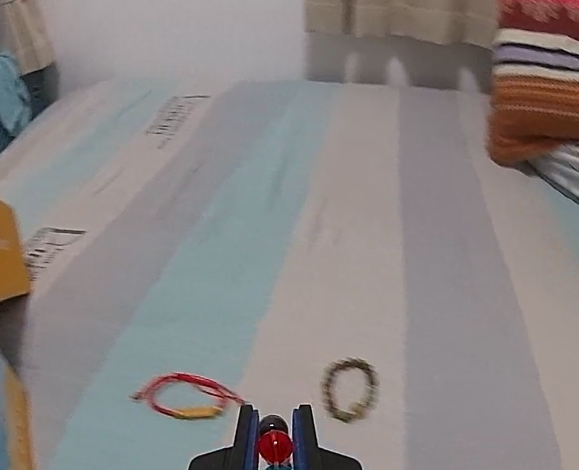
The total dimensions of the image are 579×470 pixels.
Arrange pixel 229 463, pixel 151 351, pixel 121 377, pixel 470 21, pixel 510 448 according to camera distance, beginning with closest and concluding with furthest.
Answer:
1. pixel 229 463
2. pixel 510 448
3. pixel 121 377
4. pixel 151 351
5. pixel 470 21

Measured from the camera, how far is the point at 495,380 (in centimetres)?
37.9

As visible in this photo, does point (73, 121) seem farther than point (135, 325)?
Yes

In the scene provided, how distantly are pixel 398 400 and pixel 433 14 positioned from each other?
3.049 ft

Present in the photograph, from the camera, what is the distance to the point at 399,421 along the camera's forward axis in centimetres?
34.5

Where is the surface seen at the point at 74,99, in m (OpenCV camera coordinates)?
(-0.630, -0.430, 1.163)

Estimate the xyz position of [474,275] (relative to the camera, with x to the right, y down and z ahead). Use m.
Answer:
(0.237, 0.045, 0.524)

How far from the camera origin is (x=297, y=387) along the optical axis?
14.91 inches

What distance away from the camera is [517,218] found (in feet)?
2.135

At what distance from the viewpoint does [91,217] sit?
67.9 centimetres

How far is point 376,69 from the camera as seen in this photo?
1154 millimetres

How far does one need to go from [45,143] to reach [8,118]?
27.5 centimetres

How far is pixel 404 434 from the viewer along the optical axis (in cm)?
33.4

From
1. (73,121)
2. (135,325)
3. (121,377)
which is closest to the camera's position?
(121,377)

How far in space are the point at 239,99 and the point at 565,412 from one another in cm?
97.7

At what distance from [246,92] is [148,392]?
903 millimetres

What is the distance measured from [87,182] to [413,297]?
2.133ft

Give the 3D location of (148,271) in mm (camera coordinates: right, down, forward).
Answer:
(-182, 44, 544)

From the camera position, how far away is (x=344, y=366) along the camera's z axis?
0.398 meters

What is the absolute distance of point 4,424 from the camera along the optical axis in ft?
0.928

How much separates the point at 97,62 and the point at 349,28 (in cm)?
77.3

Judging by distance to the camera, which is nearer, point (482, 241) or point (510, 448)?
point (510, 448)

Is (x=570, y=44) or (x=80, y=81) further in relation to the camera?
(x=80, y=81)
